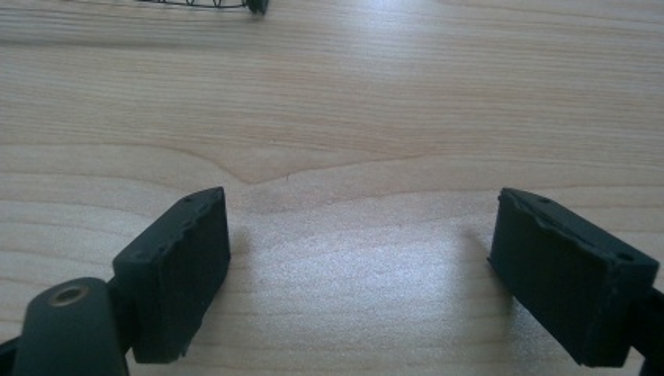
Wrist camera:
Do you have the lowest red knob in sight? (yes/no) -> No
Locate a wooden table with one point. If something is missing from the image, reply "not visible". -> x=353, y=101
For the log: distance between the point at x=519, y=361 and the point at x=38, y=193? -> 0.170 m
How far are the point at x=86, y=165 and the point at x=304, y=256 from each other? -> 0.090 m
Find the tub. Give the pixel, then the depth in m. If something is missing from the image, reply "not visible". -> not visible
